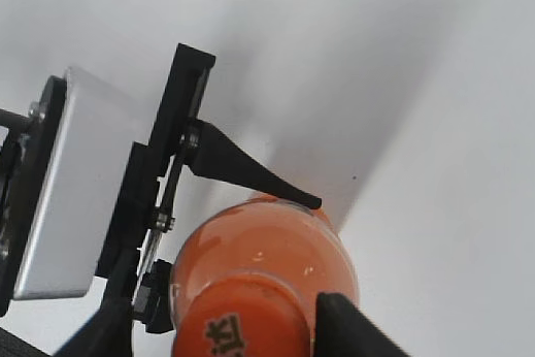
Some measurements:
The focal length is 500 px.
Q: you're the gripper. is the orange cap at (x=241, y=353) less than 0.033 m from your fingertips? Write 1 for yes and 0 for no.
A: 1
